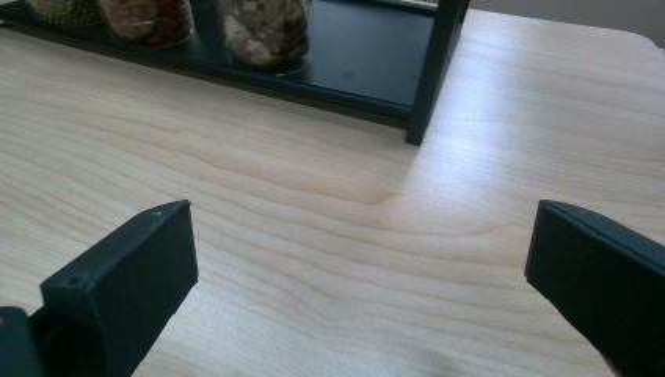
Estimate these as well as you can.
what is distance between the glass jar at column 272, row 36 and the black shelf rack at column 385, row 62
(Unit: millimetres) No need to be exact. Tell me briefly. Approximately 86 mm.
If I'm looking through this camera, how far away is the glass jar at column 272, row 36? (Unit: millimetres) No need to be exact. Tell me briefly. Somewhere near 224 mm.
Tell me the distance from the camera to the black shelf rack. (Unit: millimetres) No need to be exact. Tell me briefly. Depth: 257 mm.
